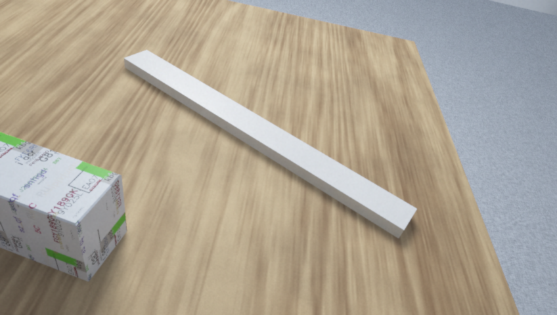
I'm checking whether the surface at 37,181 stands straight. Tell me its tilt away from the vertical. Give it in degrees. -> 90°
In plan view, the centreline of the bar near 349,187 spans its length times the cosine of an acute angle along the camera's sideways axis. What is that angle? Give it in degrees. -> 35°
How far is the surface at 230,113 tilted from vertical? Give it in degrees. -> 90°
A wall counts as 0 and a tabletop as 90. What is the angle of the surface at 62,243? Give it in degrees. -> 0°
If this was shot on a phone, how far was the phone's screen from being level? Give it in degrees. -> 49°
